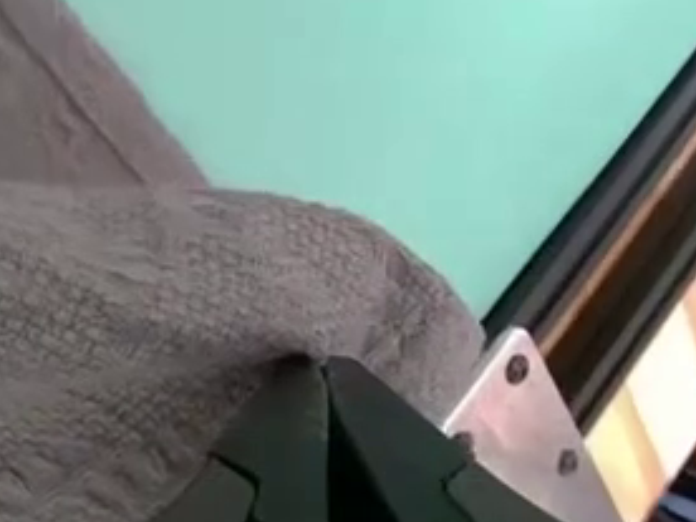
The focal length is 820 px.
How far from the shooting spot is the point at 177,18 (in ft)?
0.62

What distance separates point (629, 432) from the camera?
388 millimetres

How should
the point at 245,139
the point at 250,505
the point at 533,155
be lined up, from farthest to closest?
the point at 533,155 → the point at 245,139 → the point at 250,505

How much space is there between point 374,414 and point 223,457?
0.062ft

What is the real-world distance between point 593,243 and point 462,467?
10.07 inches

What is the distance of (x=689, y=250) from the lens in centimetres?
35.8

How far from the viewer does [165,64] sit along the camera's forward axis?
0.19 metres

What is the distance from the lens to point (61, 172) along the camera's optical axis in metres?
0.18

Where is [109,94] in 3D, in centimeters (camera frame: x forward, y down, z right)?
(18.2, -3.8, -5.5)

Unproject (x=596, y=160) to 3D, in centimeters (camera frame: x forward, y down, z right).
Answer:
(31.8, -3.8, 9.0)

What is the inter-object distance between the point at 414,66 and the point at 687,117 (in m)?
0.15

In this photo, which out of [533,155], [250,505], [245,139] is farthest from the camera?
[533,155]

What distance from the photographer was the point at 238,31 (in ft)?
0.67

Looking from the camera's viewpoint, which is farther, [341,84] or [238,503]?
[341,84]

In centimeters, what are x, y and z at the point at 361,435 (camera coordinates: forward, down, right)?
(8.1, 1.7, 0.1)

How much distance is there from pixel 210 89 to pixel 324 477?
145 mm

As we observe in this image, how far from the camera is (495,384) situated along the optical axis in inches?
11.14

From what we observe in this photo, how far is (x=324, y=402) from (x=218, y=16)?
13.6 cm

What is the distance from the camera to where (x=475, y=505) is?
68mm

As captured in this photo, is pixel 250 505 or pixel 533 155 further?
pixel 533 155

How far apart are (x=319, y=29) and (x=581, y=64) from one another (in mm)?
120

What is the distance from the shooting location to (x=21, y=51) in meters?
0.17

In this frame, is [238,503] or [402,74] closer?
[238,503]
